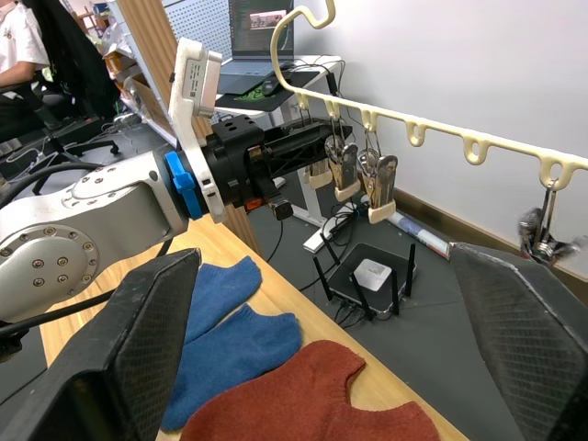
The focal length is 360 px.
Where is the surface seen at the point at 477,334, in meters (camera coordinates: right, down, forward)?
(0.046, 0.029, 0.091)

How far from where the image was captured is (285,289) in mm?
457

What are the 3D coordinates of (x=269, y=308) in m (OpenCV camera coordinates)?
(-0.032, 0.106, 0.439)

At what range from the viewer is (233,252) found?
0.536 m

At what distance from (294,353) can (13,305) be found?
0.838 feet

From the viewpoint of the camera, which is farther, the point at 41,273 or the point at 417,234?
the point at 417,234

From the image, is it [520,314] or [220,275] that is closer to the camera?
[520,314]

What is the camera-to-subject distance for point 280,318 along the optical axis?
0.417m

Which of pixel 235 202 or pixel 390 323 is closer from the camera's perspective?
pixel 235 202

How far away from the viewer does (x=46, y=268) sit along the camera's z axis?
0.688ft

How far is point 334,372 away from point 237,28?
1249 millimetres

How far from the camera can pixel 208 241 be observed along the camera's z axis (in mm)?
580

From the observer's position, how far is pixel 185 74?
22.3 cm

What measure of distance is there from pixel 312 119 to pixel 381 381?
0.251m

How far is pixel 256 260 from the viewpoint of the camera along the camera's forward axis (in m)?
0.505

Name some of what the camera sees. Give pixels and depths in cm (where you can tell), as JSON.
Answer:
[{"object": "person", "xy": [28, 55]}, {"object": "black router", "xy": [372, 276], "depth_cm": 115.8}]

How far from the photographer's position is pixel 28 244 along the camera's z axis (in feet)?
0.659

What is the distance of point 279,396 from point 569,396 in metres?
0.323
